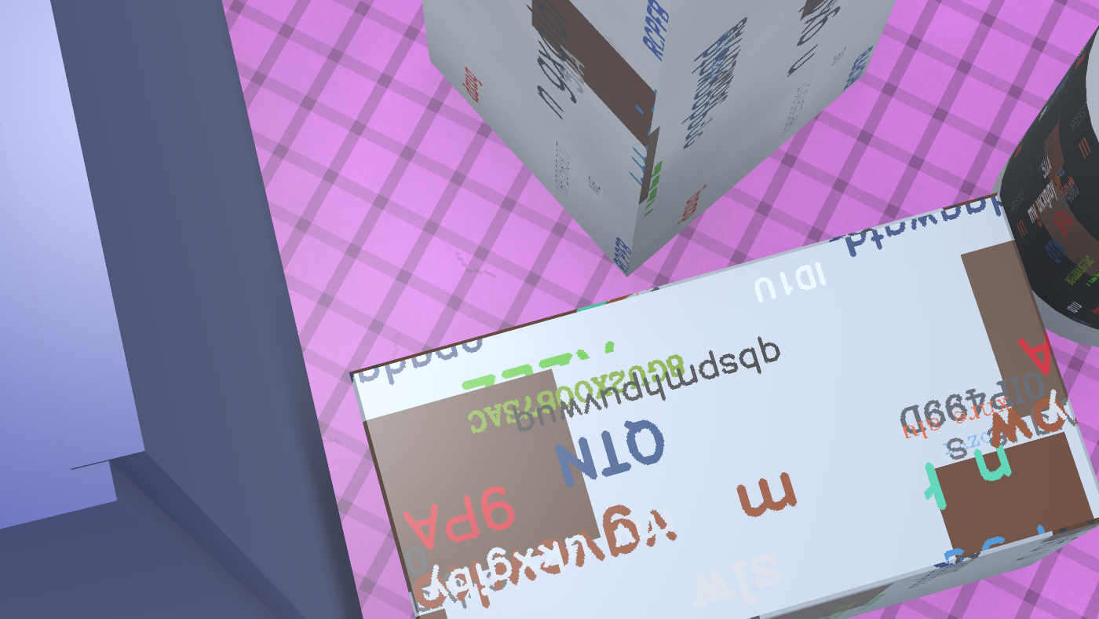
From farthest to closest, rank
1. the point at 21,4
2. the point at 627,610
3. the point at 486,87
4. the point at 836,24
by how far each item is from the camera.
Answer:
the point at 486,87, the point at 836,24, the point at 627,610, the point at 21,4

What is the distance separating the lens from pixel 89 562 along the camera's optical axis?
0.22 metres

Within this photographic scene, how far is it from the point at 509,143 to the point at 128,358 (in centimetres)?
32.3

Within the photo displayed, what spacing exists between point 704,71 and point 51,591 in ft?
0.66

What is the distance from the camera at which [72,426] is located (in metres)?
0.19

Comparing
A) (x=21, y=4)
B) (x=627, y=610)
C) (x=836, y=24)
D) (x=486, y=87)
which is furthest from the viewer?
(x=486, y=87)

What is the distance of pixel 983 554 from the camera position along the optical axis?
1.406 feet

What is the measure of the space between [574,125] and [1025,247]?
0.10 m

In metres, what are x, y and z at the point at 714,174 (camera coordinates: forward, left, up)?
(0.490, -0.035, 0.029)

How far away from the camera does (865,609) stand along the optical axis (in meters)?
0.48

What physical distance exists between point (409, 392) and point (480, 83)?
0.300ft

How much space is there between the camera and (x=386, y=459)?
1.415 feet

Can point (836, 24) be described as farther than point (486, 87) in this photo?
No

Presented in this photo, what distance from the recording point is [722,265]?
0.52 metres

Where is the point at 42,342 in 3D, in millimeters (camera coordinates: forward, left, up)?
(196, 43, -3)

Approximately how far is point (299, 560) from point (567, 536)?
93mm

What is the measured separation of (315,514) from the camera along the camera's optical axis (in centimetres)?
41.5

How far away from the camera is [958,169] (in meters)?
0.52

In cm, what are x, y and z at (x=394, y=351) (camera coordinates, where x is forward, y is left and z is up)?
(51.0, 3.5, -0.9)

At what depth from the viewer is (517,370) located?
435 millimetres

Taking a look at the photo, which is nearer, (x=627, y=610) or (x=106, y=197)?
(x=106, y=197)

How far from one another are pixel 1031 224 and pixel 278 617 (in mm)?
217
